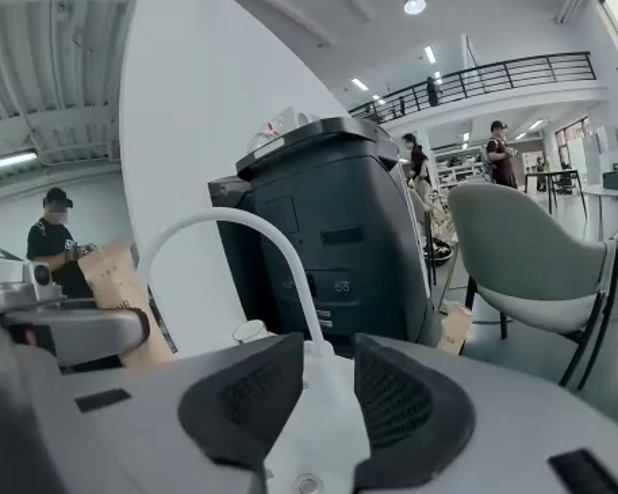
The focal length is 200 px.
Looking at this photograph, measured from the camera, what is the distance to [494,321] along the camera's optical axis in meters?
0.851

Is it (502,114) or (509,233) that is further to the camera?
(502,114)

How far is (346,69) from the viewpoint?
454.0 cm

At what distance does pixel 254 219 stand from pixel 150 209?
466 millimetres

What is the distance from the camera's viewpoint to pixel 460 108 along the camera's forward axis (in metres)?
3.423

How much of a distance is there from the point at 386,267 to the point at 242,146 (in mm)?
1646

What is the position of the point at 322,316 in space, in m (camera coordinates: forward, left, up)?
(0.689, -0.044, -0.239)

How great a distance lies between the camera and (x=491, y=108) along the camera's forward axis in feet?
9.789

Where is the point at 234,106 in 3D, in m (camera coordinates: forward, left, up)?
(1.561, 0.694, 1.243)

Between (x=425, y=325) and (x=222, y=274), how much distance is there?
2.556 ft

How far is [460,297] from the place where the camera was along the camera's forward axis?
116.6 centimetres

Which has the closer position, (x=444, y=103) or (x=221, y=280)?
(x=221, y=280)

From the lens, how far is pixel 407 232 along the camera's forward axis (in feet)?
2.046

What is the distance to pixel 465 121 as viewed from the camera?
3.576 metres

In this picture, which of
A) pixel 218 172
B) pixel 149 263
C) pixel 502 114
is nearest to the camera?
pixel 149 263

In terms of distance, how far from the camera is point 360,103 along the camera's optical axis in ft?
17.438

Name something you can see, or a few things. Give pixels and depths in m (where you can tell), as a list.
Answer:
- black machine [333,237]: 0.586 m
- grey chair [528,265]

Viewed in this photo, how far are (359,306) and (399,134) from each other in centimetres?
549.7
